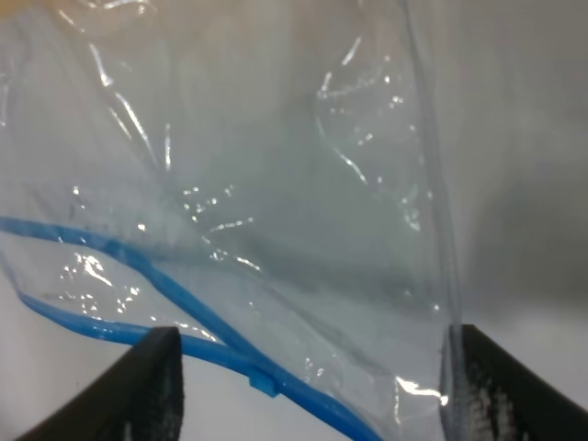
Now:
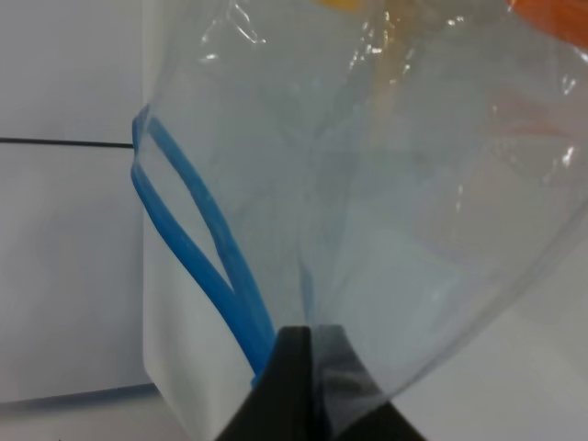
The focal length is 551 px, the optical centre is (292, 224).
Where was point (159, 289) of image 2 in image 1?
out of view
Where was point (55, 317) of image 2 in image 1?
out of view
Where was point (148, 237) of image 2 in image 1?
out of view
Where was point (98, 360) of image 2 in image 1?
out of view
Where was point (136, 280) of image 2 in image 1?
out of view
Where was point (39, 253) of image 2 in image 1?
out of view
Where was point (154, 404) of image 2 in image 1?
out of view
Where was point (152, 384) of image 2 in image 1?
out of view
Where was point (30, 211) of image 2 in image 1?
out of view
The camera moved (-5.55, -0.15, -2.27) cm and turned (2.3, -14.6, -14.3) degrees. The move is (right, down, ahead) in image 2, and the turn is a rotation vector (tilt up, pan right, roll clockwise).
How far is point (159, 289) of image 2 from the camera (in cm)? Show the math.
Same point in image 1: out of view, so can't triangulate
Estimated depth ≈ 69.9 cm
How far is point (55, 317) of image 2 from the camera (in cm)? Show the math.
Same point in image 1: out of view, so can't triangulate
Estimated depth ≈ 74.9 cm
